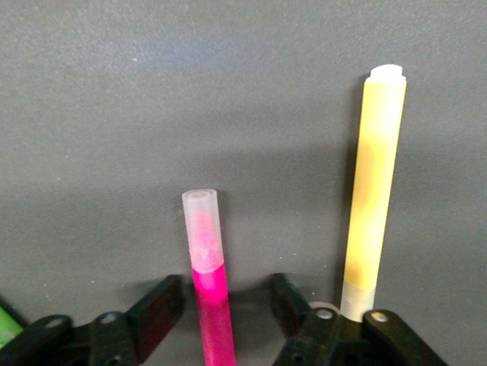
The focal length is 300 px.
The TCP reaches the magenta-pink marker after a tool-frame translation of 0.7 cm left, 2.0 cm up and 2.6 cm back.
Aligning the fingers with the yellow pen, as seen in the wrist camera, takes a vertical move of 6.3 cm up.
Measured left/right from the fingertips, the yellow pen sits 6.6 cm right.
